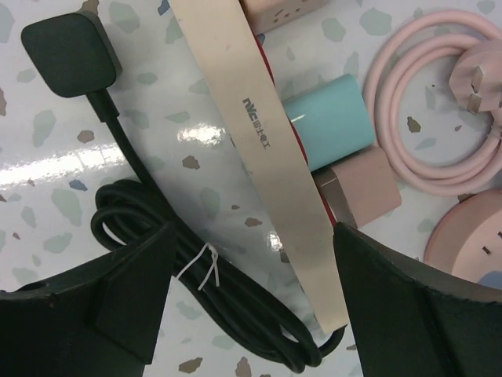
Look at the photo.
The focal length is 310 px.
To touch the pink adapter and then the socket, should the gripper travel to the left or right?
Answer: left
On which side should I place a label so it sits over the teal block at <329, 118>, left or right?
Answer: right
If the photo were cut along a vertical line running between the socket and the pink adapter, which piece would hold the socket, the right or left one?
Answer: left
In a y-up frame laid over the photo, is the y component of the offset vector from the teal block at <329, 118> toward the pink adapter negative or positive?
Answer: negative
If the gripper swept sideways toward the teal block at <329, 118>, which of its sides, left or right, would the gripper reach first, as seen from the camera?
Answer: left
